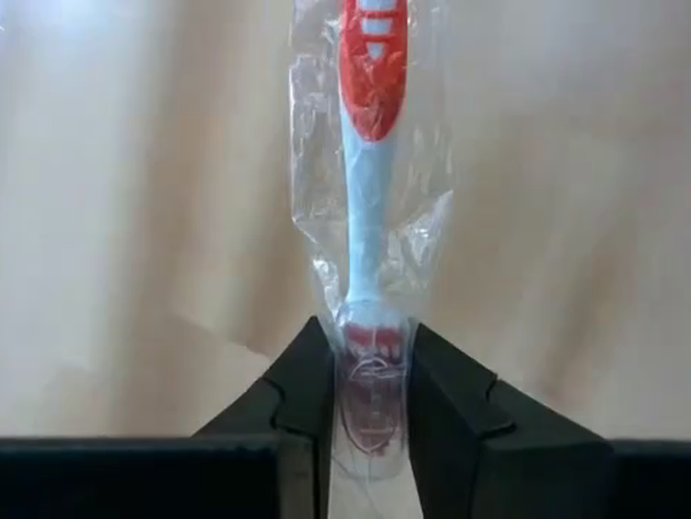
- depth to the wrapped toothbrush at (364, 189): 9 cm
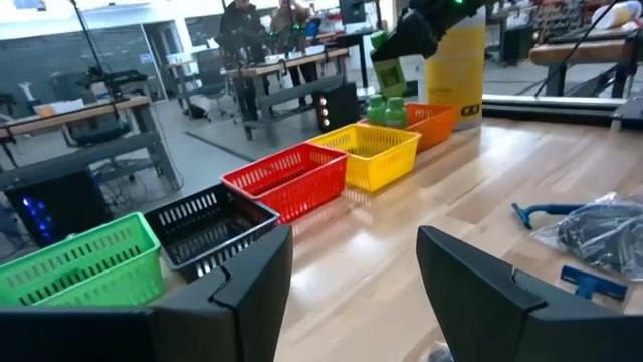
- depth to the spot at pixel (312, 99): 396 cm
